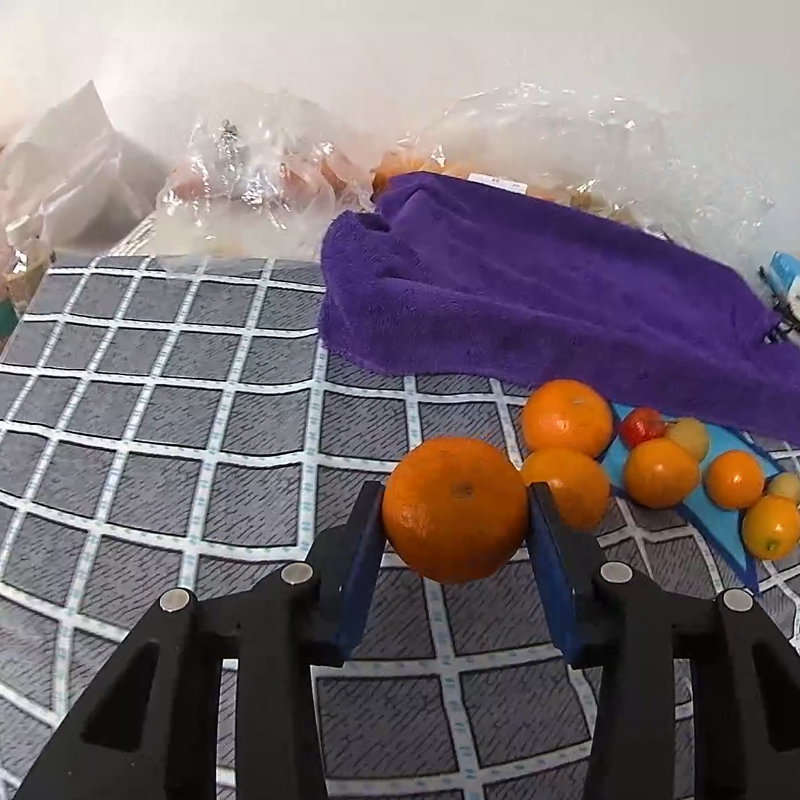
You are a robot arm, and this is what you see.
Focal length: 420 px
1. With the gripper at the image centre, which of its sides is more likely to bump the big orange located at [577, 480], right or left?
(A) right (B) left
(A) right
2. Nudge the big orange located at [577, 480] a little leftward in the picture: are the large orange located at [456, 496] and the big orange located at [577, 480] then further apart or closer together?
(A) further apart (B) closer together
(B) closer together
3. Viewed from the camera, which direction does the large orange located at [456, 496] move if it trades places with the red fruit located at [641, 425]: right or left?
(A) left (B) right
(B) right
